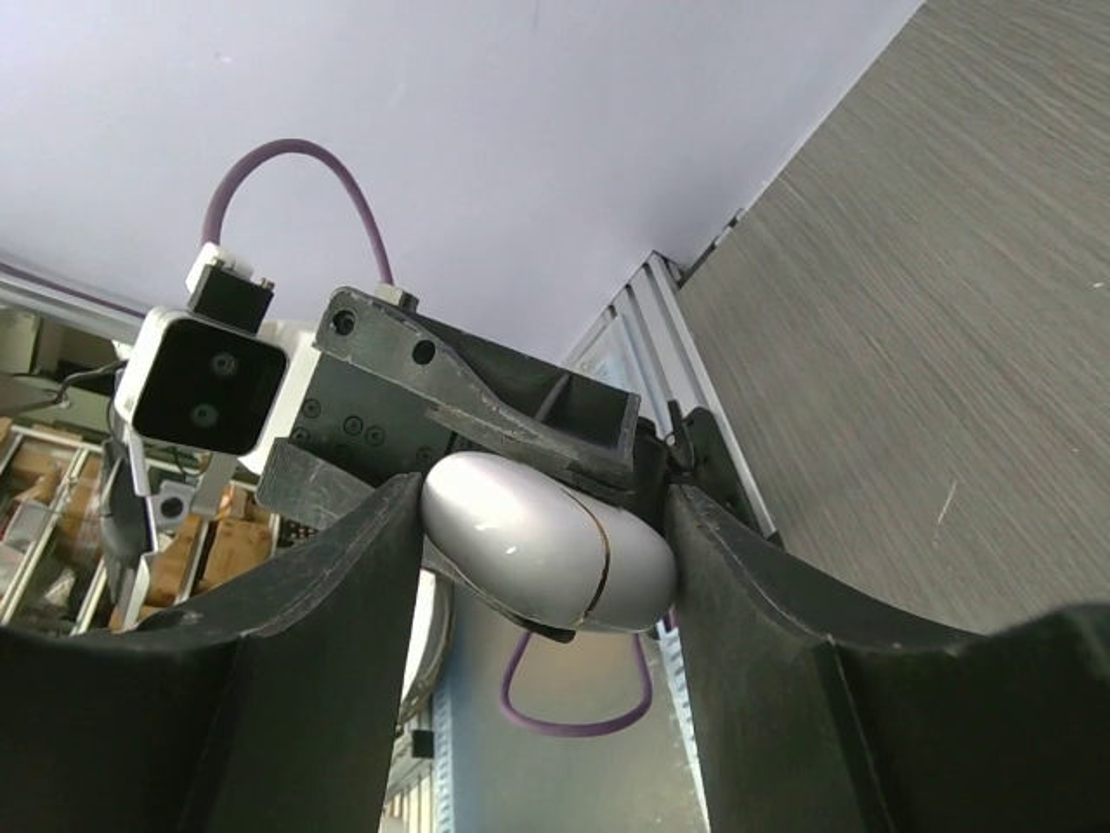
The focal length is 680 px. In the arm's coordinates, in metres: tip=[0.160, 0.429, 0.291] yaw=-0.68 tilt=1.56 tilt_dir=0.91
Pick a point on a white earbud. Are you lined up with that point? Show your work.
White earbud: at (573, 563)
Going straight down, the gripper lands at: (544, 497)
Gap right in the image ≈ 0.017 m
Gap up in the image ≈ -0.025 m
Image right, in the arm's axes = (cos(yaw), sin(yaw)) = (cos(-0.68), sin(-0.68)) = (0.778, -0.629)
Image up, in the arm's axes = (-sin(yaw), cos(yaw)) = (0.629, 0.778)
Move = gap right × image right + gap up × image up = 0.017 × (0.778, -0.629) + (-0.025) × (0.629, 0.778) = (-0.002, -0.030) m
Target = tip + move = (0.160, 0.429) + (-0.002, -0.030) = (0.158, 0.399) m
Distance to move = √((-0.002)² + (-0.030)²) = 0.030 m
Lined up (within 0.02 m)? 0.030 ≥ 0.02, so no
